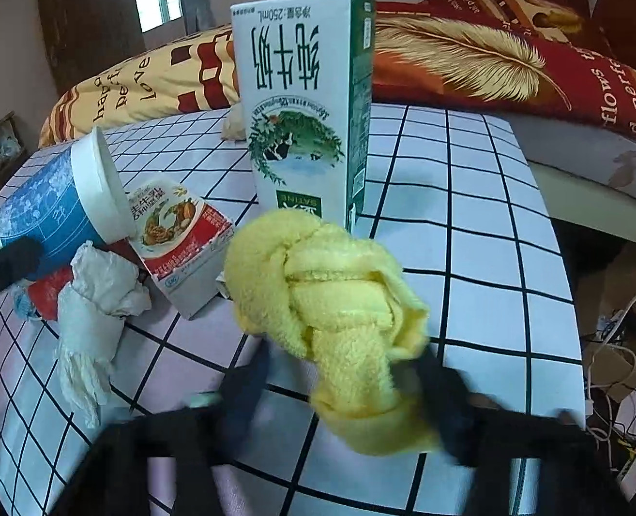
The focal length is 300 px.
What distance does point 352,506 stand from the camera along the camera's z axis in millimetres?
83

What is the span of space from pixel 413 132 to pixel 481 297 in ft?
0.61

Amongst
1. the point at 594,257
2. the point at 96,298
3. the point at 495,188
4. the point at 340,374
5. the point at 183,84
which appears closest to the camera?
the point at 340,374

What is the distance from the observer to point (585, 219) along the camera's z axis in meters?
0.37

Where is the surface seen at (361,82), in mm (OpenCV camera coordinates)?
(17, -73, 107)

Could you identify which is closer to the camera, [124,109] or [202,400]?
[202,400]

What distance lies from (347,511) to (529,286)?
145mm

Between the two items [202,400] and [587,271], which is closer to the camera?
[202,400]

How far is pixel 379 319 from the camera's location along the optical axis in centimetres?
9.5

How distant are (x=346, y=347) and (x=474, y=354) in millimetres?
67

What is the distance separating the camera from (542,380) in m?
0.10

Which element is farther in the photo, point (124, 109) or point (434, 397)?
point (124, 109)

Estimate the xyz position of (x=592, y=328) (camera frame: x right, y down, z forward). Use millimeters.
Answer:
(569, 144, 406)

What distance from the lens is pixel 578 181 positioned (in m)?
0.33

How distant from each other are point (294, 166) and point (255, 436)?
0.407ft

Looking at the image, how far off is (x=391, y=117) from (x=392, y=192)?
0.14 metres

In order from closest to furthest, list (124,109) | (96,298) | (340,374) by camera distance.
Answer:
(340,374), (96,298), (124,109)

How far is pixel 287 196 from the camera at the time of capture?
0.508ft

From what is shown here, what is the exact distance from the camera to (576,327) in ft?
0.37

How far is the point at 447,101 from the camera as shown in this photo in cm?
30.0

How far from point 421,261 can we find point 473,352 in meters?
0.06

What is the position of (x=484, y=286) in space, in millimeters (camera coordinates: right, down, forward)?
(88, 15, 139)

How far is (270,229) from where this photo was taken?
0.333 ft
